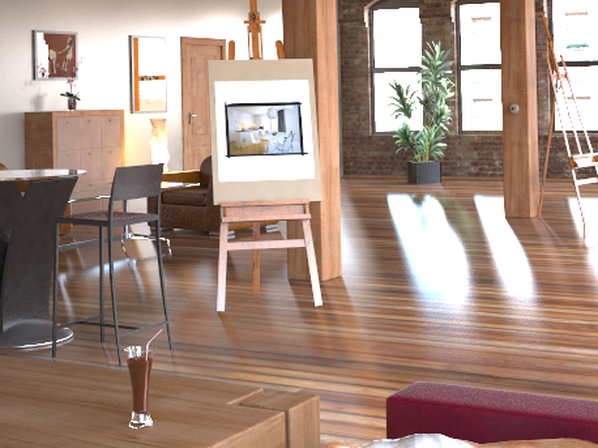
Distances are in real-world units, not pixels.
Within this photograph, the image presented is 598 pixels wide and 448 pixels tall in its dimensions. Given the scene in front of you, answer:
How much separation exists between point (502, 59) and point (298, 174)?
206 inches

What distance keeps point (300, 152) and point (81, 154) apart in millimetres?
5704

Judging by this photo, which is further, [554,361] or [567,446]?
[554,361]

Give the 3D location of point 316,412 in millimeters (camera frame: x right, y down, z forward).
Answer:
(46, 473, 3033)

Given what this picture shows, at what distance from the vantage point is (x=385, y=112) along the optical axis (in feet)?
60.1

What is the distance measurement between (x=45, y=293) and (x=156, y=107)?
787 cm

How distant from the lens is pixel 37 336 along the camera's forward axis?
643 cm

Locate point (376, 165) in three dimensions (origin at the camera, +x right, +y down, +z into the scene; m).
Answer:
(1.23, -0.93, 18.33)

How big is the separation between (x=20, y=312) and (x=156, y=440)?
4.04m

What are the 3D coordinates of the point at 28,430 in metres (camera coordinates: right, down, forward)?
(-0.63, 0.48, 2.80)

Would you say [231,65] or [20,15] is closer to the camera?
[231,65]

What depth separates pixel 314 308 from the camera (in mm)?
7286

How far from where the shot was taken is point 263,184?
7.40 metres

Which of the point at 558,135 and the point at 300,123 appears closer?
the point at 300,123

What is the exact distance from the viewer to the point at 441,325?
667cm

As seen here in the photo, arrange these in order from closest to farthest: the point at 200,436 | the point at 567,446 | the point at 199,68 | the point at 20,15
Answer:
the point at 567,446 < the point at 200,436 < the point at 20,15 < the point at 199,68

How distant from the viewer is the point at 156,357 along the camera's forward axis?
239 inches

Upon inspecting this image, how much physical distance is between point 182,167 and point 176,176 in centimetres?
313

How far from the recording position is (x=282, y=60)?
7.55 m

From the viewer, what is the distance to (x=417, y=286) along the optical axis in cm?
801

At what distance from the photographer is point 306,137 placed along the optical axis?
7.50 m

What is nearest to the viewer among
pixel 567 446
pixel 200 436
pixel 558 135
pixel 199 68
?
pixel 567 446

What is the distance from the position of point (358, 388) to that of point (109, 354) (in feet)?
4.92
